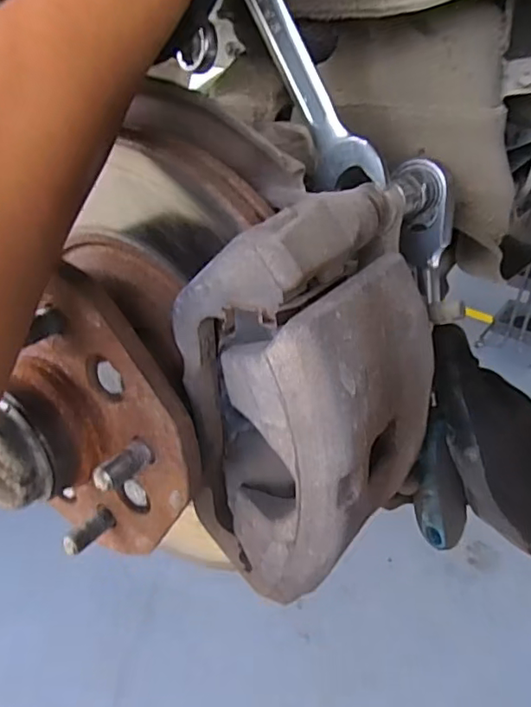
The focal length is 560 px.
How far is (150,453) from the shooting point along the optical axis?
0.781ft

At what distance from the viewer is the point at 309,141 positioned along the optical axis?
26.9cm

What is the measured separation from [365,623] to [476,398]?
1.560 m

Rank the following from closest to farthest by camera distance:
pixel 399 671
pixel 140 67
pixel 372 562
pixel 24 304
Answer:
pixel 24 304 < pixel 140 67 < pixel 399 671 < pixel 372 562

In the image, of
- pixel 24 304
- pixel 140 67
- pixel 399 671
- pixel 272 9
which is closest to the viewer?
pixel 24 304

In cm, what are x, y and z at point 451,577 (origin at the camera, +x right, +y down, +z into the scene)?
(55.2, 66.5, 165.6)

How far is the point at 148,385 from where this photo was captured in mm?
223

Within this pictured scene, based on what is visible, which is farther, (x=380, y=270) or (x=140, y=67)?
(x=380, y=270)

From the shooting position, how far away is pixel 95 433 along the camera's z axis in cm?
24.9

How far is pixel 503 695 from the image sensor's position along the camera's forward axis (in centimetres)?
139.9

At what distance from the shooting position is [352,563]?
5.807ft

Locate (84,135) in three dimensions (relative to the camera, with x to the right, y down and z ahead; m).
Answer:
(-0.059, -0.071, 0.181)

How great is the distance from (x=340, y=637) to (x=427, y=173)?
161.0 cm

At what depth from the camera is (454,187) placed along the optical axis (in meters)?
0.343

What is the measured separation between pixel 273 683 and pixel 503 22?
62.43 inches

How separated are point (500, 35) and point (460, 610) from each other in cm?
161.8

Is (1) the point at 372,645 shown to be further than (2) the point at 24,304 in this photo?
Yes

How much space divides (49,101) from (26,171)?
2.3 centimetres

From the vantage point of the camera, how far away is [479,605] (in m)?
1.584

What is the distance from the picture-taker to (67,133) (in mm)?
172

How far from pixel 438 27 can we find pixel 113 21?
0.221 metres

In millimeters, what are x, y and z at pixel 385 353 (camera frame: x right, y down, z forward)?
(50, 0, 232)

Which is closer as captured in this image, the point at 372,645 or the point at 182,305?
the point at 182,305
